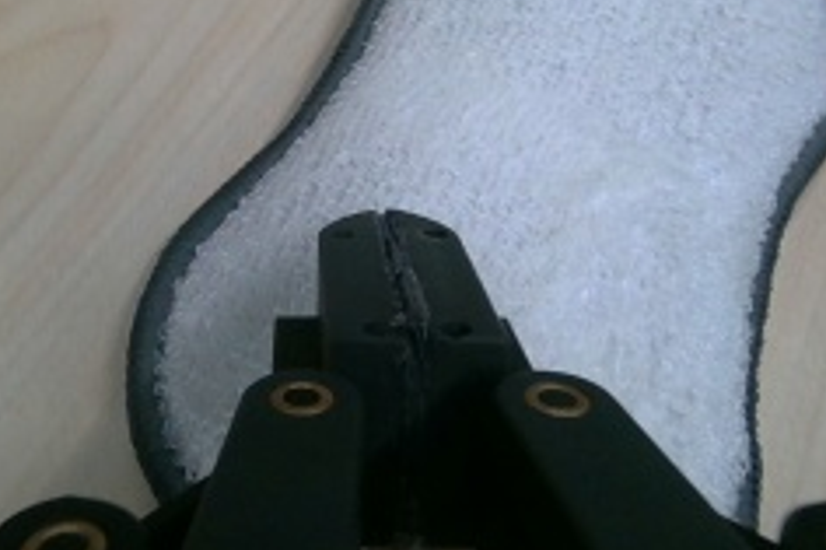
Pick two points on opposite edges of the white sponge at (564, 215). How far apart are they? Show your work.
Real size ≈ 9.9 cm
Edge pixels: (266, 147), (771, 263)
Size in the image = √((771 − 266)² + (263 − 147)²) = 518 px
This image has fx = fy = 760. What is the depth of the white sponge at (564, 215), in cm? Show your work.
Depth = focal length × real size ÷ size in the image = 760 × 9.9 ÷ 518 = 14.5 cm
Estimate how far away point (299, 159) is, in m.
0.14
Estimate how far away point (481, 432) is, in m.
0.08
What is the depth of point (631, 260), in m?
0.14
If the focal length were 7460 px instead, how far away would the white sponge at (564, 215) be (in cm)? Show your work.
Depth = focal length × real size ÷ size in the image = 7460 × 9.9 ÷ 518 = 142.6 cm
